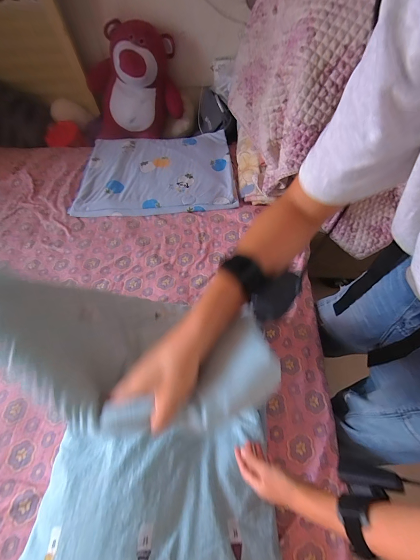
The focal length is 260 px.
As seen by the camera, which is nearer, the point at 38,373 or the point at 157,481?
the point at 38,373

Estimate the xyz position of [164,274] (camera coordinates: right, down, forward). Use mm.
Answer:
(-143, -16, 831)

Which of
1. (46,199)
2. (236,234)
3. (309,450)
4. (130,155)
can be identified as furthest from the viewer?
(130,155)

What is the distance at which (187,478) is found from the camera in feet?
1.58

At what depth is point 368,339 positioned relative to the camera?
1.890 ft

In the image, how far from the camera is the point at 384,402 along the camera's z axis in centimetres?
51.4

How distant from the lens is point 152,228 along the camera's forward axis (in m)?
0.96

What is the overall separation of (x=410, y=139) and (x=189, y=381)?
11.38 inches

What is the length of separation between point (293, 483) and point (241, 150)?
1050 mm

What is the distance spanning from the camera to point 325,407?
62.2cm

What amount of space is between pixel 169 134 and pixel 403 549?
5.276 ft

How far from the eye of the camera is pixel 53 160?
124.6 centimetres

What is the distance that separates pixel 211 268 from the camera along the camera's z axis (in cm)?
83.4

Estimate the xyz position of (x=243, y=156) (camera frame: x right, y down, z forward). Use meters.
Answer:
(0.133, -0.486, 1.035)

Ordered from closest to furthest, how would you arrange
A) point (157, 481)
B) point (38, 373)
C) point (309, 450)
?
point (38, 373) → point (157, 481) → point (309, 450)

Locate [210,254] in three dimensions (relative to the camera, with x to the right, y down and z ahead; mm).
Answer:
(2, -83, 867)

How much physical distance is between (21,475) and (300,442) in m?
0.60

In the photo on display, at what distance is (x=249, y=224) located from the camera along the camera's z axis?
3.057ft

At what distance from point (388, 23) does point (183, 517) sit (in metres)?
0.65

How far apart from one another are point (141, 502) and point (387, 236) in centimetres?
105.9

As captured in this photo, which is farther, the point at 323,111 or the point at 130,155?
the point at 130,155

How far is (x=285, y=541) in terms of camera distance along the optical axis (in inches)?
19.04

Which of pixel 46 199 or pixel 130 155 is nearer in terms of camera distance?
pixel 46 199
